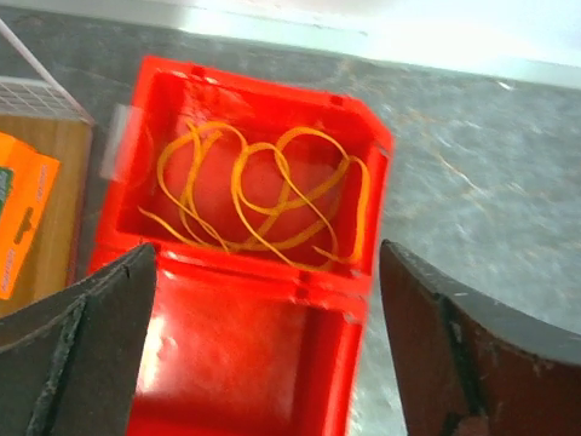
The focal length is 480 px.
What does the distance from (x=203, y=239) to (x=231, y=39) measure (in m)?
0.163

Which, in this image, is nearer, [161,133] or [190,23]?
[161,133]

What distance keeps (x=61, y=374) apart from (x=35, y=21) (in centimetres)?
36.2

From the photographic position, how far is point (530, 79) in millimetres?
410

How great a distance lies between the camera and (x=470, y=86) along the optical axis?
40.0cm

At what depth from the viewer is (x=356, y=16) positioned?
38.6cm

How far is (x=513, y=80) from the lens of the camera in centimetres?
40.7

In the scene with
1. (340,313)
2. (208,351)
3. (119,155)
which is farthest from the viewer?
(208,351)

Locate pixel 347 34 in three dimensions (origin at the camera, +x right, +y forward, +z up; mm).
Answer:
(50, 405, 159)

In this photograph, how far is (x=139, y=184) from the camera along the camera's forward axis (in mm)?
302

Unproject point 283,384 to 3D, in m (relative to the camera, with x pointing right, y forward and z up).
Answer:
(-0.005, 0.349, -0.120)

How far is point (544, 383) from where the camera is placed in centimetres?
6.3

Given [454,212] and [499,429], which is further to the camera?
[454,212]

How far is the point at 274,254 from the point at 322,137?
9.3cm

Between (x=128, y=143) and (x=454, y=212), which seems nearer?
(x=128, y=143)

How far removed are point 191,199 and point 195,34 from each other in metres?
0.135

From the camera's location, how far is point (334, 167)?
0.368 meters

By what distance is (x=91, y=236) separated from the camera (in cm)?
34.1

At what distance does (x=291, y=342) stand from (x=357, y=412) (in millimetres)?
72

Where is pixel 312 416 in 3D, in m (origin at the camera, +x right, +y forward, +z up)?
(0.014, 0.322, -0.131)

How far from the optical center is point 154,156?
0.328 metres

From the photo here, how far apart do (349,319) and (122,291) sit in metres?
0.218

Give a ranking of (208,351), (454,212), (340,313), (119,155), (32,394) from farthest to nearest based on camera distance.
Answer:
(454,212)
(208,351)
(340,313)
(119,155)
(32,394)
